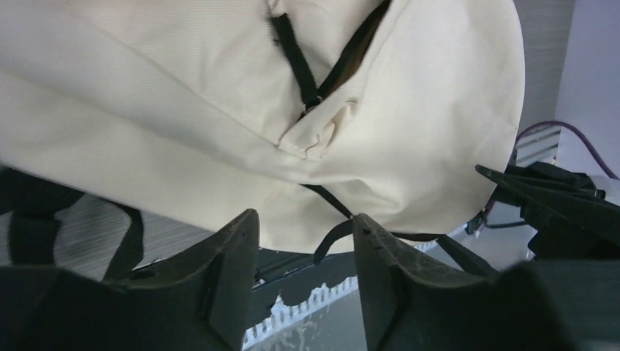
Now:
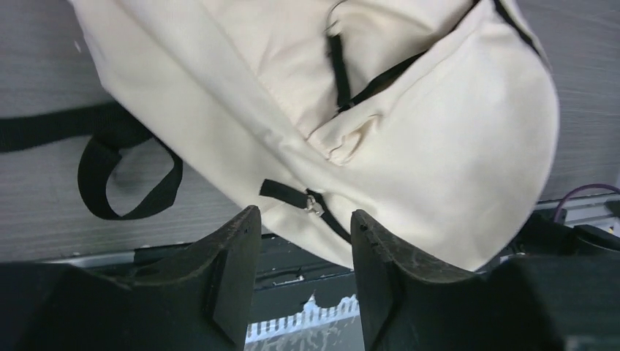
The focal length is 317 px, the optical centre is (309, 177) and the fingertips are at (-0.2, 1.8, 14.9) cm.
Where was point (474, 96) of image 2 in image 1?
[439, 34]
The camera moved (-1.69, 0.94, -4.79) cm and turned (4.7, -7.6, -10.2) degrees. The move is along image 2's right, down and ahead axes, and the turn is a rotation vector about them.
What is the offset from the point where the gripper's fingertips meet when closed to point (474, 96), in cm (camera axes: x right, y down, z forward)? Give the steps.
In image 1: (439, 34)
Lens distortion: too large to triangulate
Depth: about 30.7 cm
Right of the camera: about 16.2 cm
Down from the camera: about -7.9 cm
From the fingertips = (right, down, depth) - fingertips = (16.2, -7.9, 30.7) - (-0.2, 1.8, 14.9) = (16.4, -9.7, 15.8) cm
If I closed now, would that point be between the fingertips? no
